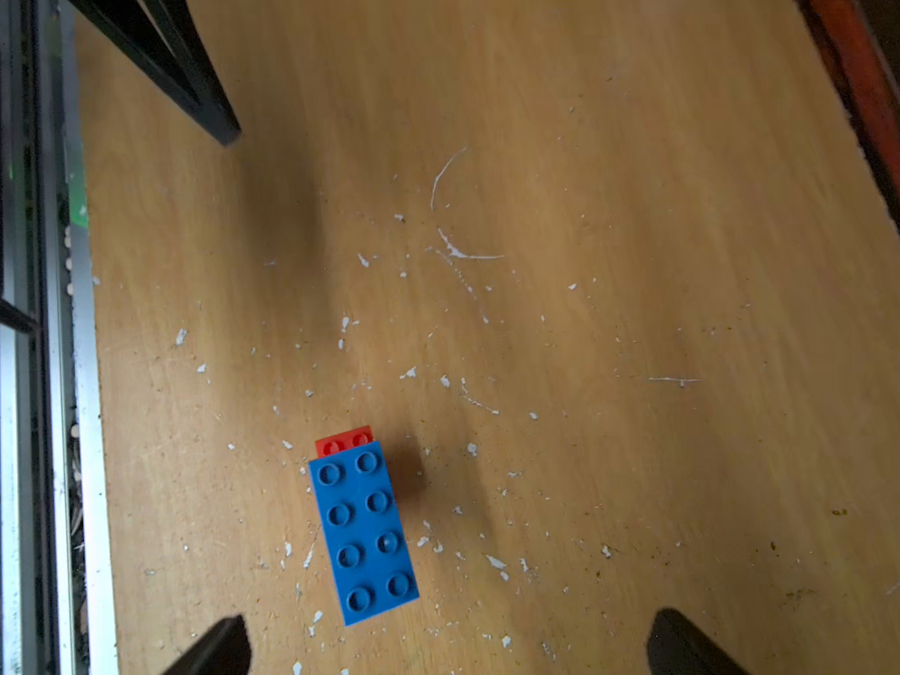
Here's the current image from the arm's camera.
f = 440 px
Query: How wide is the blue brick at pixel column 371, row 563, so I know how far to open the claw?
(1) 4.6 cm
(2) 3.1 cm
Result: (2) 3.1 cm
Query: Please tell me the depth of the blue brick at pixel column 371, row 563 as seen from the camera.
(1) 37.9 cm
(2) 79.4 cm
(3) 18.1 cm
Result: (3) 18.1 cm
